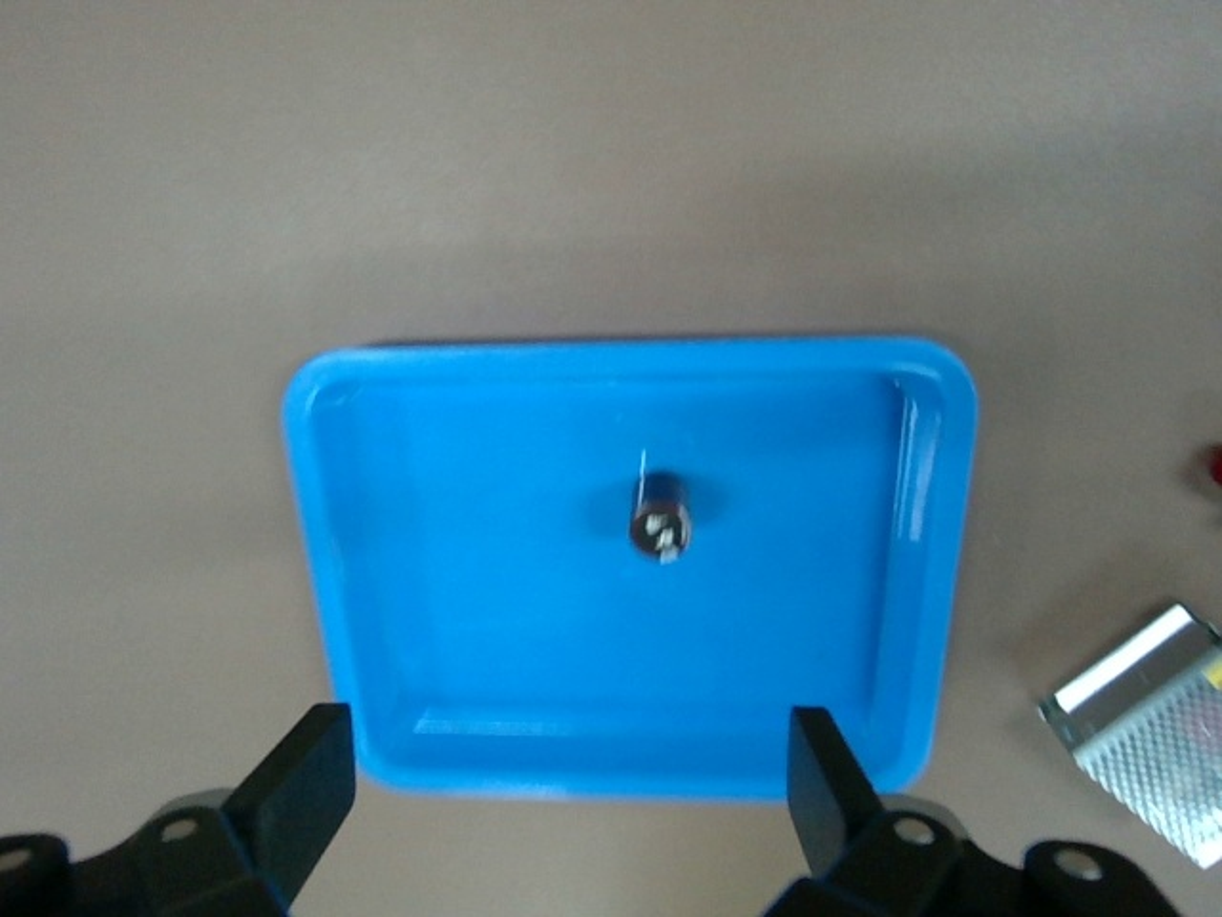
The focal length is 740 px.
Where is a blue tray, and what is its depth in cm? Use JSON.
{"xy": [516, 654], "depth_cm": 43.4}
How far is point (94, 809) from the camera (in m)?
0.493
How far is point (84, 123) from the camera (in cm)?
34.9
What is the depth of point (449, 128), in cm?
34.2
